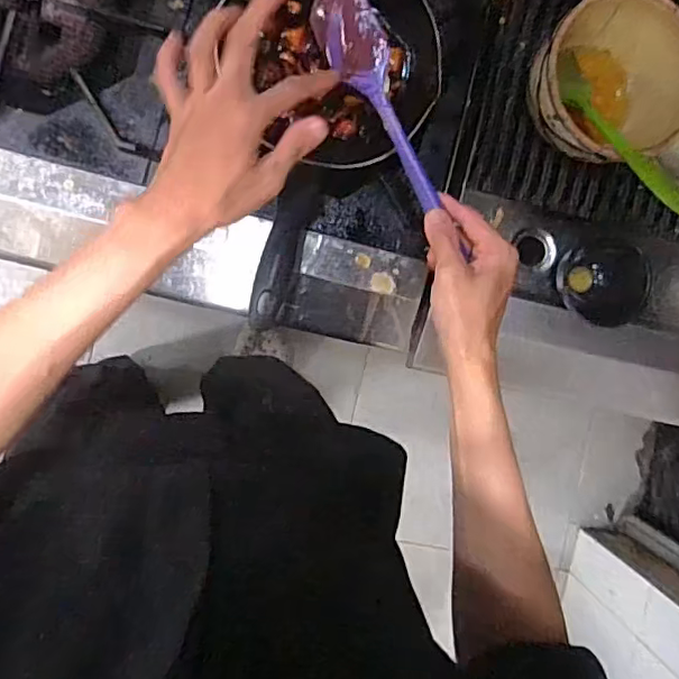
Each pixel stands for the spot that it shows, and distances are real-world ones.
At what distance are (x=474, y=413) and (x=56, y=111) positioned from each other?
49.5 centimetres

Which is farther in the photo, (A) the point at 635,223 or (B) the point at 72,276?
(A) the point at 635,223

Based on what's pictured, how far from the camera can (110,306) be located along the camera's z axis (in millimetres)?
410

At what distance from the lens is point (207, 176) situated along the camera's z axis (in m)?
0.425

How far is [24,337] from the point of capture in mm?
391

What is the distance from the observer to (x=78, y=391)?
0.712 meters

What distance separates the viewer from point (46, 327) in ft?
1.298

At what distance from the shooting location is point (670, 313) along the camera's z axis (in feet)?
2.671

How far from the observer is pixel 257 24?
424mm

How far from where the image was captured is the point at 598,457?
5.650 feet

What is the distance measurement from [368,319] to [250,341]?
0.826 meters

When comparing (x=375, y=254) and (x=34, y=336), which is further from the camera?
(x=375, y=254)

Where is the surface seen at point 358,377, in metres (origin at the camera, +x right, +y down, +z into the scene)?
(0.049, 0.091, 1.554)

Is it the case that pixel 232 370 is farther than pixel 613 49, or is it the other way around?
pixel 232 370

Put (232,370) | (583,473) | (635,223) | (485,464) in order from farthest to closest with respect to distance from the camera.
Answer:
(583,473) → (232,370) → (635,223) → (485,464)

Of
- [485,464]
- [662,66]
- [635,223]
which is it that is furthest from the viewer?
[635,223]

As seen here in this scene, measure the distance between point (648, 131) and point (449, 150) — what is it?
0.672 feet

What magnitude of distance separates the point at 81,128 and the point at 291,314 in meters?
0.280

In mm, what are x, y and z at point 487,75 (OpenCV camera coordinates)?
(161, -287, 656)

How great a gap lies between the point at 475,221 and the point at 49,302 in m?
0.307

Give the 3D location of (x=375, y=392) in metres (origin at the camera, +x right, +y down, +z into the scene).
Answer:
(0.090, 0.126, 1.556)

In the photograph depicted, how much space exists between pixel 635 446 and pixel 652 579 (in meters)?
0.447

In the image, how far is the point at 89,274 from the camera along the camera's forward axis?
0.406m
